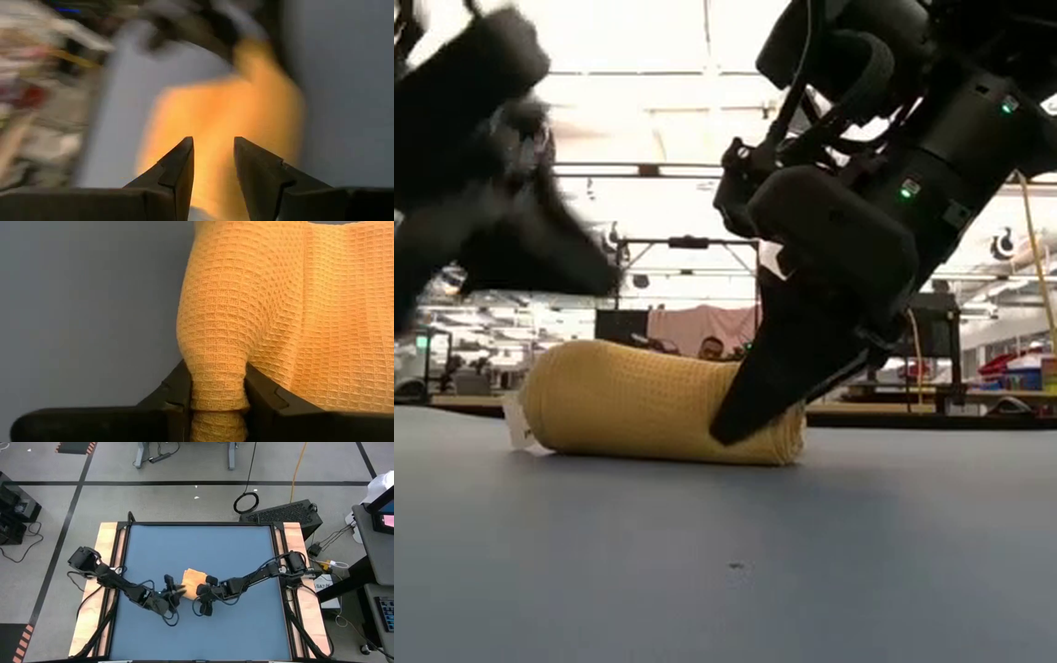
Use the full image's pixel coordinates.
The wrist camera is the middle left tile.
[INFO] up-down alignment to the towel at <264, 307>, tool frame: 3.4 centimeters up
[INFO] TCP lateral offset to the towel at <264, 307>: 2.2 centimeters to the right
